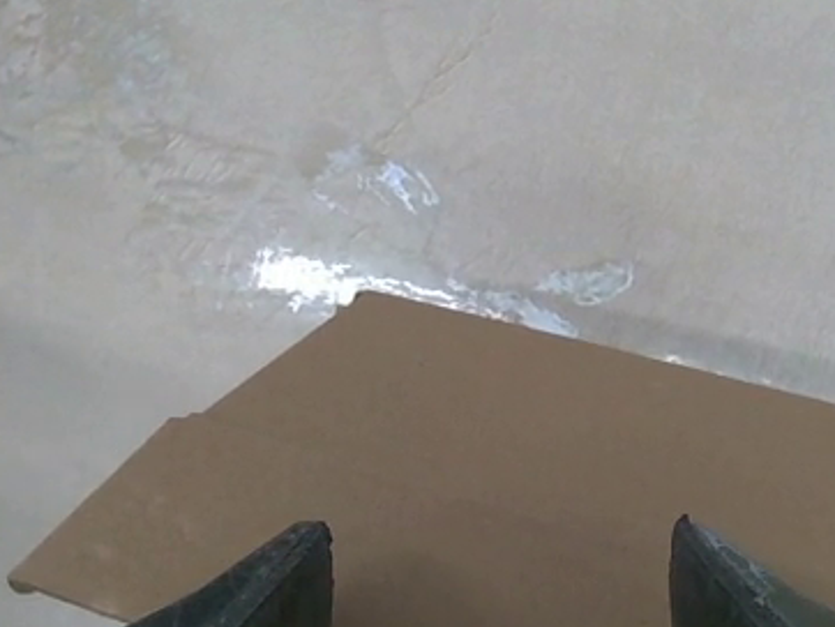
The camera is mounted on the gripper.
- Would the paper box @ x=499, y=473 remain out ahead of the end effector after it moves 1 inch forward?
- yes
